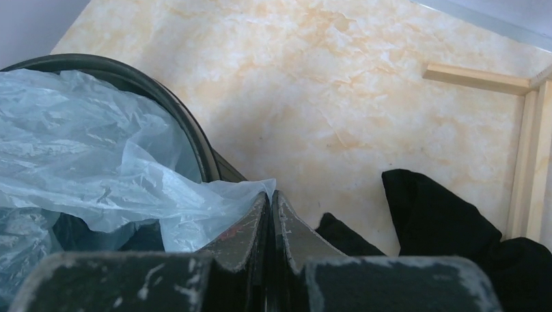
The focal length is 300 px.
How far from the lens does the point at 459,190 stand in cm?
37.5

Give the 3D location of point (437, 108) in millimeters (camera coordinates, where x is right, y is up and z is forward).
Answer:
(224, 65, 405)

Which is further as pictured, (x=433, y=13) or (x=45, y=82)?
(x=433, y=13)

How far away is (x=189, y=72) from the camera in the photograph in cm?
49.5

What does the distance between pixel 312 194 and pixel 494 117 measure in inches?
10.45

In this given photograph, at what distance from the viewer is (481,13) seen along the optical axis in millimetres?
426

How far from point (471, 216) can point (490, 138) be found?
115mm

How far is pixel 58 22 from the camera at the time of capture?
59.4 centimetres

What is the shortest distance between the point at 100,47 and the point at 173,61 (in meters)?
0.159

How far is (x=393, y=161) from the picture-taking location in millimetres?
400

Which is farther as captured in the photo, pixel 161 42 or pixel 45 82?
pixel 161 42

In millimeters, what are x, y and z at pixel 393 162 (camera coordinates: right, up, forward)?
(160, -8, 400)

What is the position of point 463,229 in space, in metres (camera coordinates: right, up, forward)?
(0.220, -0.087, 0.340)

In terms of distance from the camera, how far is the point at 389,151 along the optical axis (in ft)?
1.325

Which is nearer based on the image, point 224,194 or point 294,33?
point 224,194

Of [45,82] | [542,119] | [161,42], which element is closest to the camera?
[45,82]

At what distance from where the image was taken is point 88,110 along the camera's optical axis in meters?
0.174

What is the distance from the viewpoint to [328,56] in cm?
45.4

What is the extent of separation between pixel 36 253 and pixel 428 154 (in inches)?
16.62

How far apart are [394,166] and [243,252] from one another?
0.365 meters

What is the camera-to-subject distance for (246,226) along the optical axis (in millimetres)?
97

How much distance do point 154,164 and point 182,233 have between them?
0.123ft

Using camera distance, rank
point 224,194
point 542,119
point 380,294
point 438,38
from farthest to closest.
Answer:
point 438,38 > point 542,119 > point 224,194 > point 380,294
